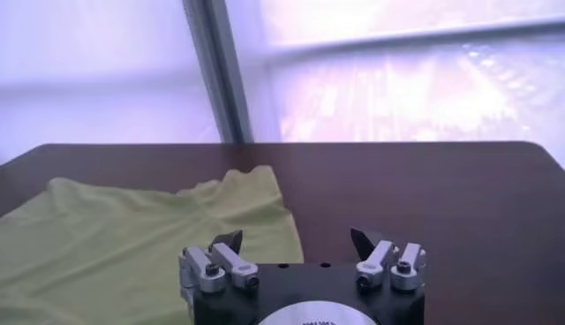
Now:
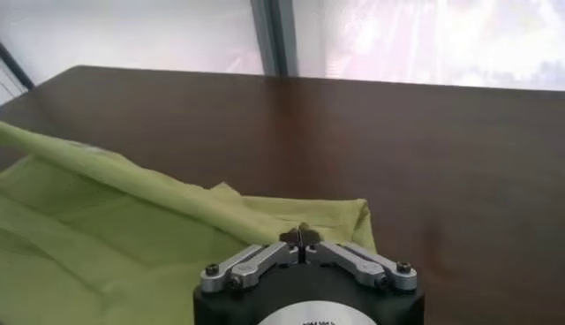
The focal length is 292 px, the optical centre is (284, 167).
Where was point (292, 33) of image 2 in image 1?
[245, 108]
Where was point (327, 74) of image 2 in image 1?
[282, 140]
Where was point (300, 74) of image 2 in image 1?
[255, 141]
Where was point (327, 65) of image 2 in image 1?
[282, 133]
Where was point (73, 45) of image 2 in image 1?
[40, 125]
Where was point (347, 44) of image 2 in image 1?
[294, 116]
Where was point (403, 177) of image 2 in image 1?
[332, 235]
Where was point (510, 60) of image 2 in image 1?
[430, 124]
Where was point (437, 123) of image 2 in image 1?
[364, 183]
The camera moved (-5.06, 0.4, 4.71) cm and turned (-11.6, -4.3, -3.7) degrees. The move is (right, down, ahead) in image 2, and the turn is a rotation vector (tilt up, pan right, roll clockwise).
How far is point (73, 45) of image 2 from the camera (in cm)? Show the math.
Match in image 1: (40, 125)
Lens distortion: small
With the camera's turn undone = (40, 125) rotated by (11.6, 4.3, 3.7) degrees = (68, 51)
Shift in y = 51 − 45 = 6 px, too small to triangulate
Depth ≈ 90.6 cm
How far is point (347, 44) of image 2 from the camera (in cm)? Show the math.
Match in image 1: (294, 116)
Lens distortion: small
With the camera's turn undone = (294, 116) rotated by (11.6, 4.3, 3.7) degrees = (323, 53)
Shift in x = 323 − 347 = -24 px
Pixels from centre = 323 − 284 = 39 px
Depth = (focal length × move right − pixels from centre × move ahead) ÷ shift = (292 × (-5.06) − 39 × 4.71) ÷ (-24) = (-1477.52 − 183.69) ÷ (-24) = -1661.21 ÷ (-24) = 69.2 cm
